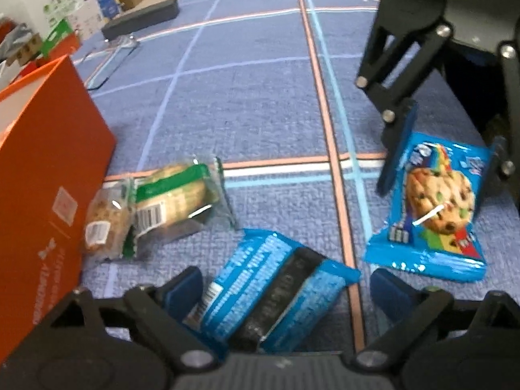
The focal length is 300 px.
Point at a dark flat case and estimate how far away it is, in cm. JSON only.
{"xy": [140, 18], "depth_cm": 42.3}
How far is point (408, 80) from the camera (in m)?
0.151
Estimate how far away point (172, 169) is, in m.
0.191
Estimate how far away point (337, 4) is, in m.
0.395
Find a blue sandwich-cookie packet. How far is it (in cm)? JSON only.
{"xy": [272, 293], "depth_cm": 13.3}
